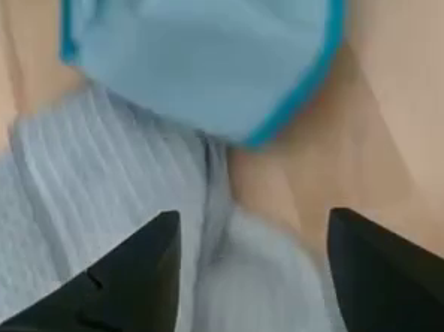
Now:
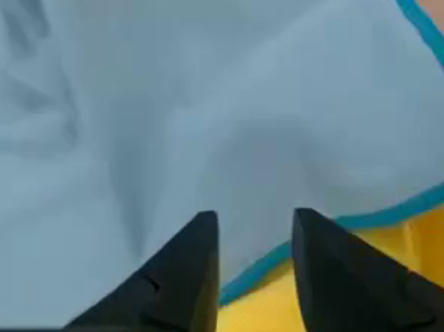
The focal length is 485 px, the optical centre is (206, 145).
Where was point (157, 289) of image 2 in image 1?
on the gripper
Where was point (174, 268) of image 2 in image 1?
on the gripper
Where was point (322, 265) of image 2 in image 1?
on the gripper
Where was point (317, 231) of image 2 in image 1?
on the gripper
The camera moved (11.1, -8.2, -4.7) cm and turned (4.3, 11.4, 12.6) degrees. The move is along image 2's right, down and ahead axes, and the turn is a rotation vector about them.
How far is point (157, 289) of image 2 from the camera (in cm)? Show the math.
In image 1: it moves with the camera, so can't triangulate
Estimated depth ≈ 6.8 cm
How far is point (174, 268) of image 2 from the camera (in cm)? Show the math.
In image 1: it moves with the camera, so can't triangulate
Estimated depth ≈ 7.5 cm
